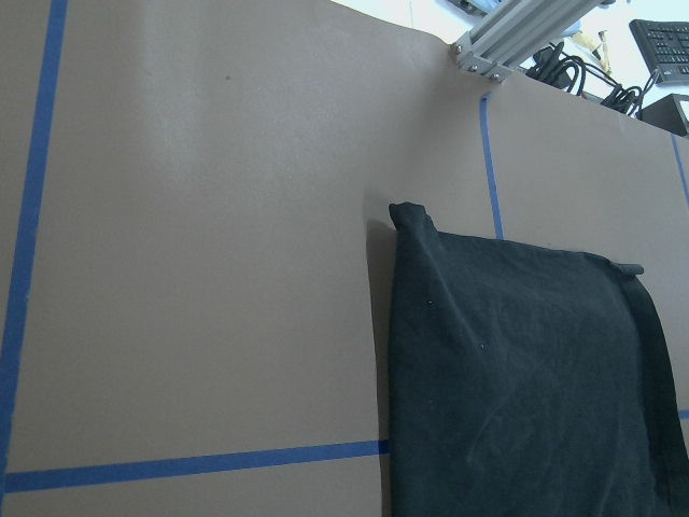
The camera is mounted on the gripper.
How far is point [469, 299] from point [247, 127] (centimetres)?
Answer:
About 23.6 centimetres
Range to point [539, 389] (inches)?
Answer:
About 17.9 inches
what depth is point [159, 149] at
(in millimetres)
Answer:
About 353 millimetres
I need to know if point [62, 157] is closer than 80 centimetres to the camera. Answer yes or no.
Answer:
Yes
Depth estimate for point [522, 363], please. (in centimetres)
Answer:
About 44.8 centimetres
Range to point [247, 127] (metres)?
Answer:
About 0.393 metres
